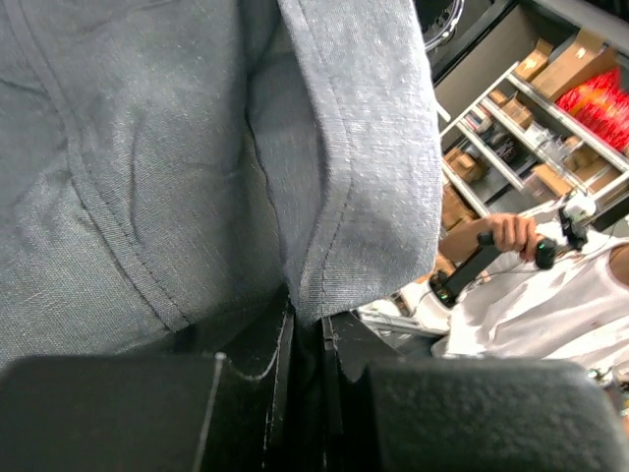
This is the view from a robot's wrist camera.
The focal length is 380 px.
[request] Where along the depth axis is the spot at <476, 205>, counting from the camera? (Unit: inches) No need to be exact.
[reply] 140 in
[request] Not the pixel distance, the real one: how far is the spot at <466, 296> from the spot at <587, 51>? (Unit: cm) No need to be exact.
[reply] 313 cm
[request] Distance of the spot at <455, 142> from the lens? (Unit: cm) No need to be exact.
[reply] 384 cm
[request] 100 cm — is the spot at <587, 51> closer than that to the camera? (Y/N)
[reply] N
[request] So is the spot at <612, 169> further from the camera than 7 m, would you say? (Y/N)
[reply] N
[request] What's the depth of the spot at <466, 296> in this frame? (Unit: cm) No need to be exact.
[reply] 105 cm
